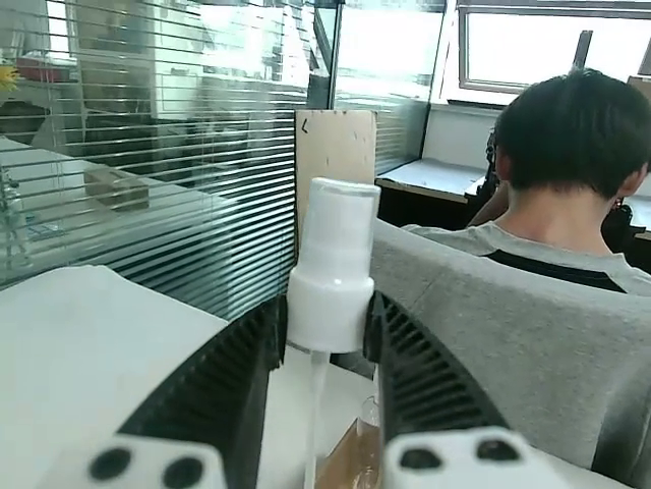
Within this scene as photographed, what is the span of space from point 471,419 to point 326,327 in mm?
58

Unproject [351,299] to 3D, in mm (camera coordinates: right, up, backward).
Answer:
(5, -16, -136)

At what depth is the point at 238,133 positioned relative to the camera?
1118 millimetres

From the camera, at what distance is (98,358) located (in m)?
0.56

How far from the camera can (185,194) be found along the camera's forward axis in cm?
102.5

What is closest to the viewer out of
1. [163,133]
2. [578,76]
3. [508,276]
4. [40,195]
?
[508,276]

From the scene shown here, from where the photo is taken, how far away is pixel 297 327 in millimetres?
139

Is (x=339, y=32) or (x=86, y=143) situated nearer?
(x=86, y=143)

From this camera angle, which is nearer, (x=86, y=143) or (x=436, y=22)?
(x=86, y=143)

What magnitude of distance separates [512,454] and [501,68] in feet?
7.43

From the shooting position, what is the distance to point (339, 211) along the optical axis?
5.28 inches

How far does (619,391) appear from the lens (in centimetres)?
48.2

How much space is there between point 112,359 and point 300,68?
953 millimetres

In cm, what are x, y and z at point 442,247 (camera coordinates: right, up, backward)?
(12.7, -0.3, -54.2)

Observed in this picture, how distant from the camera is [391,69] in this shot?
5.533 ft

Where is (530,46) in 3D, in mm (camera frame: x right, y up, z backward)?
(848, 862, -2003)

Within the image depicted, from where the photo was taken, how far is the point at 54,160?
2.537 ft

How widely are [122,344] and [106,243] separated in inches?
14.67

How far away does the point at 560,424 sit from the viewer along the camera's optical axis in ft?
1.66

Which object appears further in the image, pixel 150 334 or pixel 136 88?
pixel 136 88

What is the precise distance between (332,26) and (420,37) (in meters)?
0.62

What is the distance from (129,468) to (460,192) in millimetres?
1522

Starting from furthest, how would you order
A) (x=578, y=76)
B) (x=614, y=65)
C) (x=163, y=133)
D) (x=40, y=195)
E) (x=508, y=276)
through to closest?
(x=614, y=65) > (x=163, y=133) > (x=40, y=195) > (x=578, y=76) > (x=508, y=276)
